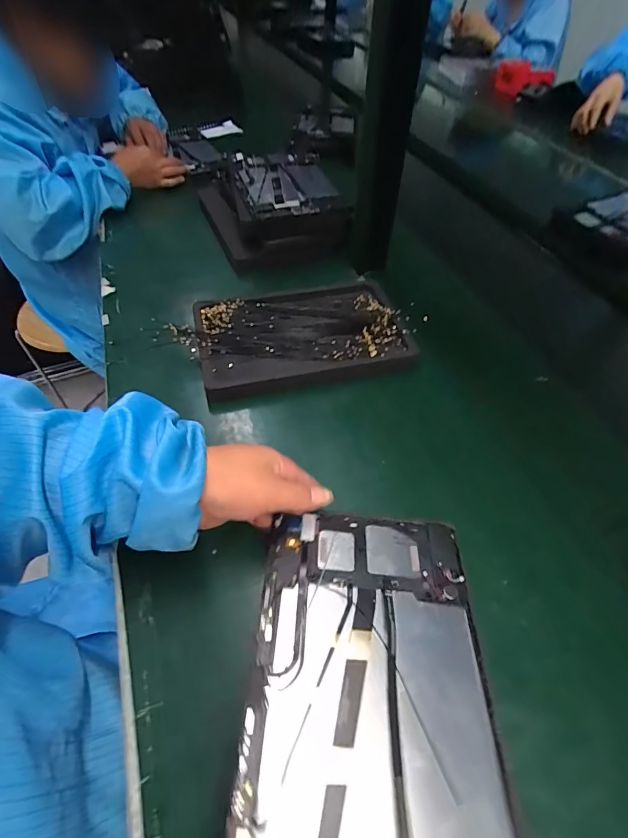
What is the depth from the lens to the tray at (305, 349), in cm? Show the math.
Opposite edges: (199, 361), (404, 322)
Physical span parallel to the image plane ~ 24.9 cm
Span in the image = sqrt((404 - 199)**2 + (361 - 322)**2) = 209 px
Focal length ~ 410 px
Distance = focal length * physical span / span in the image = 410 * 24.9 / 209 = 48.8 cm
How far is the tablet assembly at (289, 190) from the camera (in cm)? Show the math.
Opposite edges: (230, 185), (337, 189)
Physical span parallel to the image plane ~ 16.5 cm
Span in the image = sqrt((337 - 230)**2 + (189 - 185)**2) = 107 px
Distance = focal length * physical span / span in the image = 410 * 16.5 / 107 = 63.2 cm
